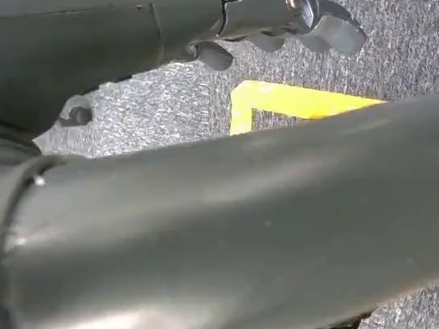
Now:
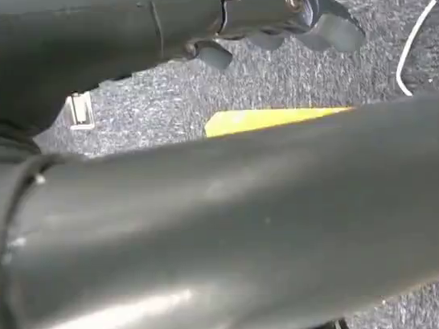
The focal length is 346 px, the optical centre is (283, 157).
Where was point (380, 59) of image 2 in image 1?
[430, 56]
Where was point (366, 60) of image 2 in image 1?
[414, 54]
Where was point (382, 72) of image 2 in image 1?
[429, 71]
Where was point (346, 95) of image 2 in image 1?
[385, 87]
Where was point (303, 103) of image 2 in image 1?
[338, 87]
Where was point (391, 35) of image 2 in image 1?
out of view
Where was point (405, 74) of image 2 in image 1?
out of view
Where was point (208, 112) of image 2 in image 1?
[236, 78]
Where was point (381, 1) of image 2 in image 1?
out of view
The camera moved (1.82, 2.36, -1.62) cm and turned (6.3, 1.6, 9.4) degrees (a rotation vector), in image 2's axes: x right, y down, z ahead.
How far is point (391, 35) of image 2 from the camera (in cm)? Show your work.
Same point in image 1: out of view, so can't triangulate
Depth: about 38.9 cm
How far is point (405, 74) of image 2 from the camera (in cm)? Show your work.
Same point in image 1: out of view, so can't triangulate
Depth: about 39.0 cm
